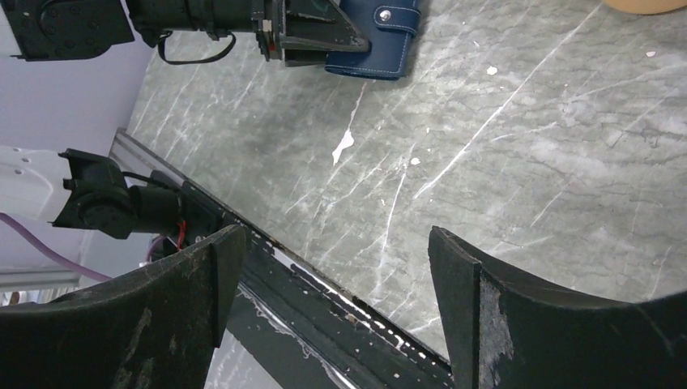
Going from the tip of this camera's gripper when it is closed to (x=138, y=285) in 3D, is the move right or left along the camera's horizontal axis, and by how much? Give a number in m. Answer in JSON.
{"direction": "left", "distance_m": 0.045}

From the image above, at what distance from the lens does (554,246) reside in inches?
9.44

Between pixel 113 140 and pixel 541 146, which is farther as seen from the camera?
pixel 113 140

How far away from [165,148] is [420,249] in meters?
0.463

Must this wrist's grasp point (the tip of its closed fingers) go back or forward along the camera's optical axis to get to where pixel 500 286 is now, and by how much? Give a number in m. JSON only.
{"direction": "back", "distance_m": 0.067}

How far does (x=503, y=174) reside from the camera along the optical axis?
0.266 metres

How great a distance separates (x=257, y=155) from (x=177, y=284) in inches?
13.96

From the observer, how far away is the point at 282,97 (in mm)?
422

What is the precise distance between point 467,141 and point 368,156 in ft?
0.310

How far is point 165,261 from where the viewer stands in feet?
0.347

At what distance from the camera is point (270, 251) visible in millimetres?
394

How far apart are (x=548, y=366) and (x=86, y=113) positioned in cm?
77.8

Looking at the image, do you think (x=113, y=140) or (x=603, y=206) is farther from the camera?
(x=113, y=140)

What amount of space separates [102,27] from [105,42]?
0.040ft

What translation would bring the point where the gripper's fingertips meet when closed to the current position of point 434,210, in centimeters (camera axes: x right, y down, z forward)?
(7.6, -0.4, 14.3)

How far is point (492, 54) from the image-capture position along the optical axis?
0.284 meters

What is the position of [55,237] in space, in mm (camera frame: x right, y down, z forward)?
(-559, 85, 660)

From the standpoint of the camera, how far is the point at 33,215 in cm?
35.6

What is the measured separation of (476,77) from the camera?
0.288 meters

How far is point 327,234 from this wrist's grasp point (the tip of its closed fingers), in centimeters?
20.5

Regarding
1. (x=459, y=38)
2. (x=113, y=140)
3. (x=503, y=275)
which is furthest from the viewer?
(x=113, y=140)

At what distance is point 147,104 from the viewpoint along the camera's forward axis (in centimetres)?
62.7

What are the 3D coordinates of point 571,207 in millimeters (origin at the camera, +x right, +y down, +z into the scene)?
(151, 10, 237)

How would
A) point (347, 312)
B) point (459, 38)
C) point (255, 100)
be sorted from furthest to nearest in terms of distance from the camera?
point (255, 100)
point (347, 312)
point (459, 38)

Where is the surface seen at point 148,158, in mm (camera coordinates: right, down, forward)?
(-339, -58, 589)

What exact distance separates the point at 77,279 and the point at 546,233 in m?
0.818
